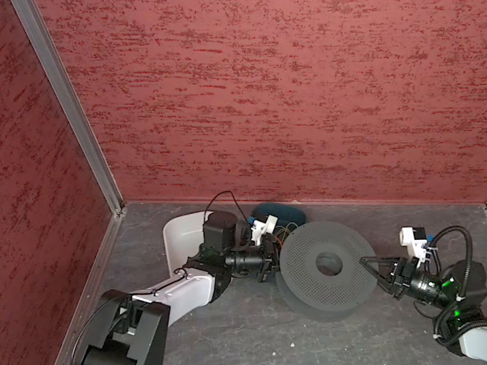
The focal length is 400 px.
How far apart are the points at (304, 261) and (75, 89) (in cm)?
72.6
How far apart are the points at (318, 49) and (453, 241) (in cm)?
65.0
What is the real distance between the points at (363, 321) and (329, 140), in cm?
49.1
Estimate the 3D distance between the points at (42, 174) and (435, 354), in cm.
100.2
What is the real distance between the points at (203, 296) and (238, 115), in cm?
54.3
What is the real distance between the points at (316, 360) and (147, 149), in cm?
73.7
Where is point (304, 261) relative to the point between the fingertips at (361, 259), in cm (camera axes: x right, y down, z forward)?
-11.6, 0.3, -2.2
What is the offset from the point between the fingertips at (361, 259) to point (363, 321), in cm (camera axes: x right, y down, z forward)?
4.0, 16.4, 18.6
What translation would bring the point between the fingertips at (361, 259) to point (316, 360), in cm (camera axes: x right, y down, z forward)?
-8.3, 24.2, 12.0
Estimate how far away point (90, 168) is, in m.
1.13
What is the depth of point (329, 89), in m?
0.96
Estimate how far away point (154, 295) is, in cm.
56.5
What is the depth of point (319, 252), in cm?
79.9
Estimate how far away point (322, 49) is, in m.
0.89
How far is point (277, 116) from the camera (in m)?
1.02
